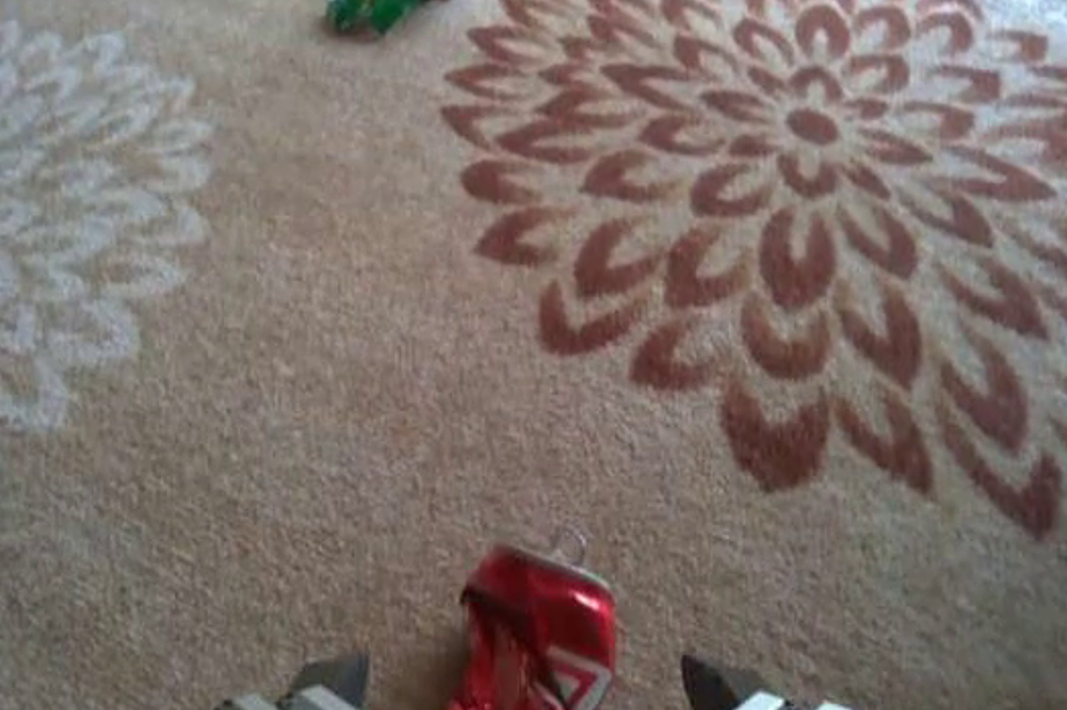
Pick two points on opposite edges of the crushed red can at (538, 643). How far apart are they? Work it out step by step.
True size ≈ 5.6 cm
Opposite edges: (469, 628), (614, 660)
Size in pixels = √((614 - 469)² + (660 - 628)²) = 148 px
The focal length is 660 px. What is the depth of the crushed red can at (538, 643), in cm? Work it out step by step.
Depth = focal length · true size / size in pixels = 660 · 5.6 / 148 = 25.0 cm
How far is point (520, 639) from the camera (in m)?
0.25
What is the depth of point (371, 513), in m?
0.31
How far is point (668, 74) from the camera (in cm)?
54.5
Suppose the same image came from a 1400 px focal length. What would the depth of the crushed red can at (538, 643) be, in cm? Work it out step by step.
Depth = focal length · true size / size in pixels = 1400 · 5.6 / 148 = 53.0 cm
